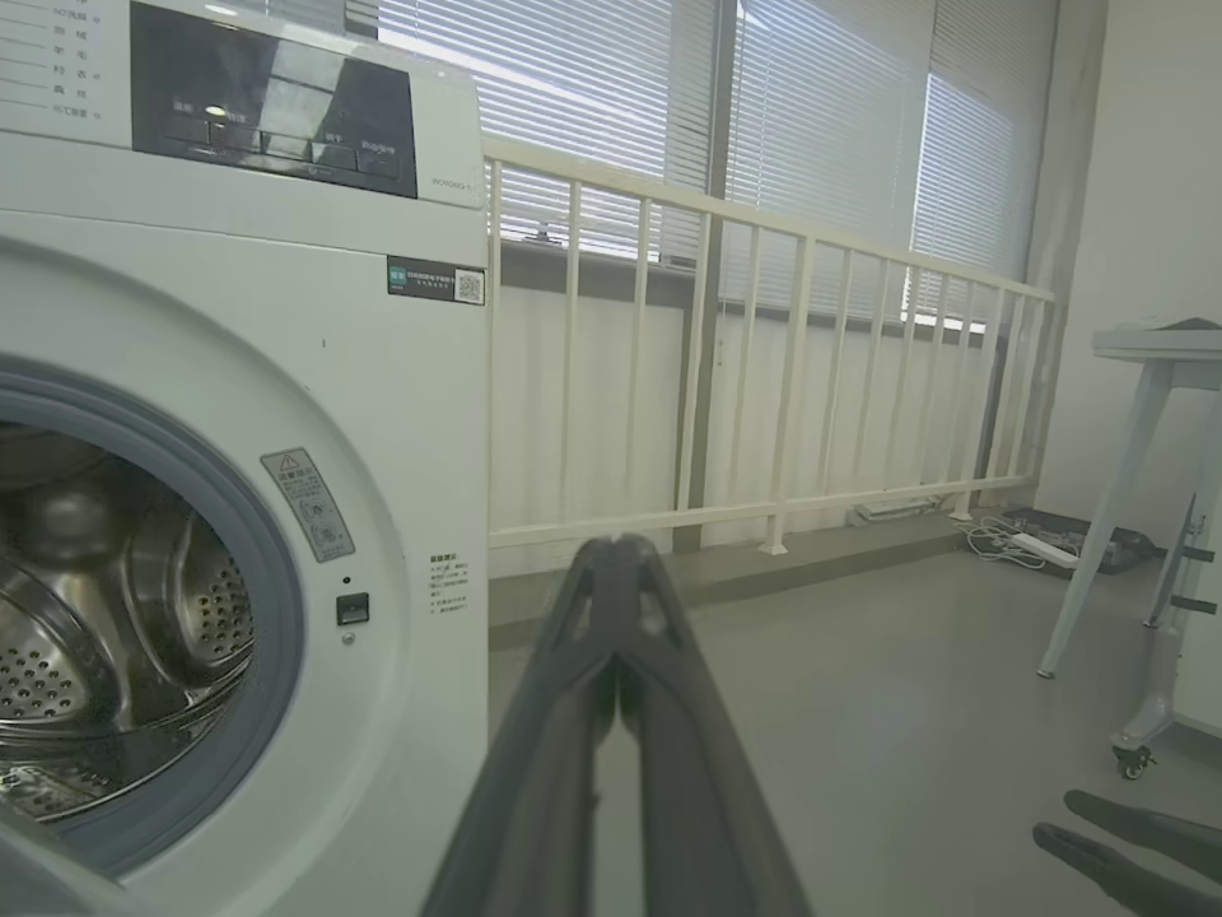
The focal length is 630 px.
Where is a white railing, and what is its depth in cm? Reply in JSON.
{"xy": [957, 297], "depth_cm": 200.3}
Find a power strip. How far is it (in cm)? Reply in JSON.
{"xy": [1043, 549], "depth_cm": 194.3}
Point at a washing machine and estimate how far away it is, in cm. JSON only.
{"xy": [154, 189], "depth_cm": 31.9}
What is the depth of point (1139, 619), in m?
1.604
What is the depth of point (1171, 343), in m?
1.064
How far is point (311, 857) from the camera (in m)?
0.412
